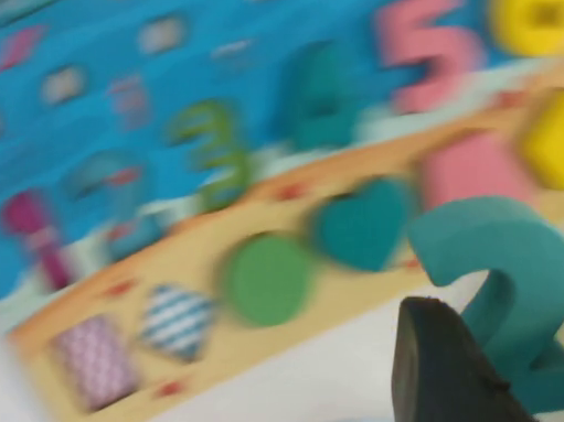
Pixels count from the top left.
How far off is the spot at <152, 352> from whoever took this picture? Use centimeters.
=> 25.0 centimeters
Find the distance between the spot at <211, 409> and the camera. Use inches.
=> 10.1 inches
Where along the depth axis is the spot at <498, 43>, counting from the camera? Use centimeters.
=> 23.6 centimeters
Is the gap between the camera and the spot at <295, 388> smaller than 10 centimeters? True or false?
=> False
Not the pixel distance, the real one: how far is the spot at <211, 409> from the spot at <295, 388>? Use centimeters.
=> 3.3 centimeters
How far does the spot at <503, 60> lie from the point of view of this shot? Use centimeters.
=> 23.6 centimeters
